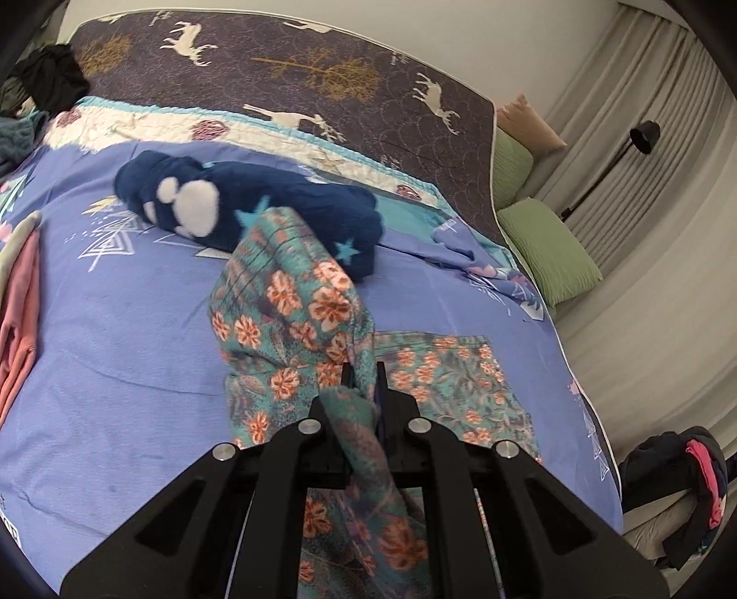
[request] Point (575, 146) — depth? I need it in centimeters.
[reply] 101.1 cm
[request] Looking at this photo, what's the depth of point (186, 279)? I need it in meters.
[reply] 0.237 m
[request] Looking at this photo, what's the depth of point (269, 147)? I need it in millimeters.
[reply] 555 mm
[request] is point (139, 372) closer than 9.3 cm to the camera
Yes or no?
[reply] no
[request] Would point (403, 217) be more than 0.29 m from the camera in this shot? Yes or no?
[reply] yes
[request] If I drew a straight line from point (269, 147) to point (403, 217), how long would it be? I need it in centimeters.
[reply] 36.0 cm
